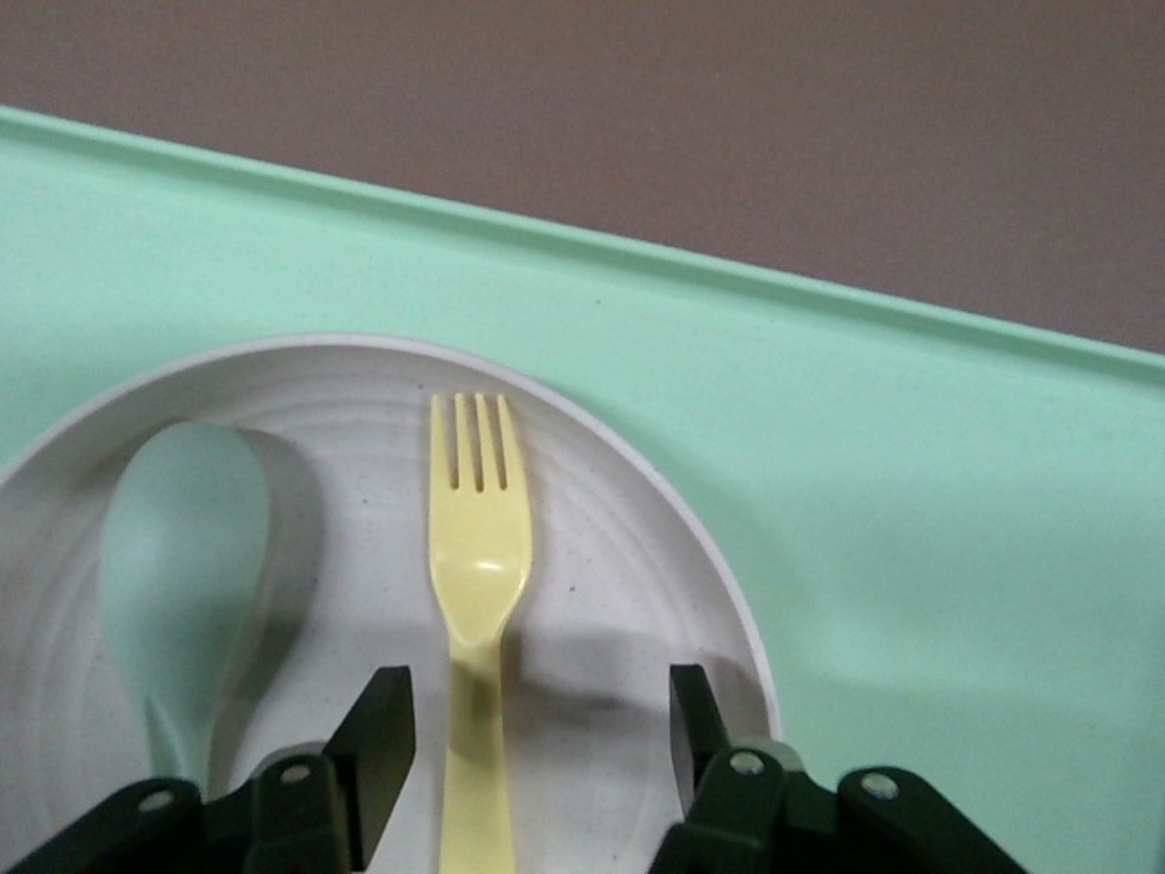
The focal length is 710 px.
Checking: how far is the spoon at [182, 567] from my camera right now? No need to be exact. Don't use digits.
Fifteen centimetres.

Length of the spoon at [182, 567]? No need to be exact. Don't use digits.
Seven centimetres.

